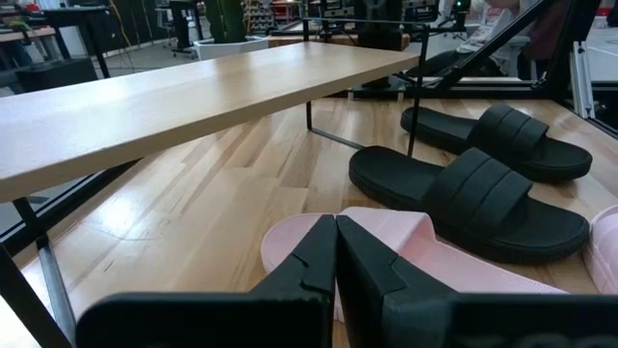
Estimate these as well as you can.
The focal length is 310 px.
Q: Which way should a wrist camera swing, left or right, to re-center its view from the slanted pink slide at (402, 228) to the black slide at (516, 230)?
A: Right
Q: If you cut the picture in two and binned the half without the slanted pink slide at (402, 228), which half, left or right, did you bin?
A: Left
